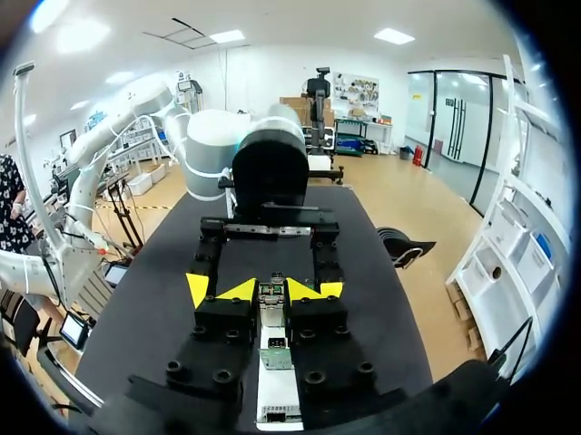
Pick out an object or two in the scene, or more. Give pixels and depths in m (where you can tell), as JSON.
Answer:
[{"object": "cards", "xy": [275, 359], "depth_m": 0.162}, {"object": "module", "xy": [270, 292]}]

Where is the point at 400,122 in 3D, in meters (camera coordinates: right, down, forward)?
(2.967, -2.178, 3.621)

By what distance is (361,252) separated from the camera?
1.433 ft

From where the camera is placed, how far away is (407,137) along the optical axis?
12.424 ft

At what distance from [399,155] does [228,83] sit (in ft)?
13.948

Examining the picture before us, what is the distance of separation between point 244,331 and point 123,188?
188.8cm

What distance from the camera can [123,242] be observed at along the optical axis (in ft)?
5.043

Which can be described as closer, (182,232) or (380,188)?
(182,232)

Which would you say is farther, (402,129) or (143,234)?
(402,129)

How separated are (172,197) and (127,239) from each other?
0.969 meters

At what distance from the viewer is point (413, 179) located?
269.9cm

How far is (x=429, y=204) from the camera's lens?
6.652ft

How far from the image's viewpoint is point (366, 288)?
34.7cm

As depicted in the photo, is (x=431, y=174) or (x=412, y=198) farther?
(x=431, y=174)

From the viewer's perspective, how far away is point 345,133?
3.818 m

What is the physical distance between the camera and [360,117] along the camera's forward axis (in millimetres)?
3650

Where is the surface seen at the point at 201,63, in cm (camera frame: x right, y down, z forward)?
(-173.5, -334.2, 309.7)

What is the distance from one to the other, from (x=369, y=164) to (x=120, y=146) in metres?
5.685
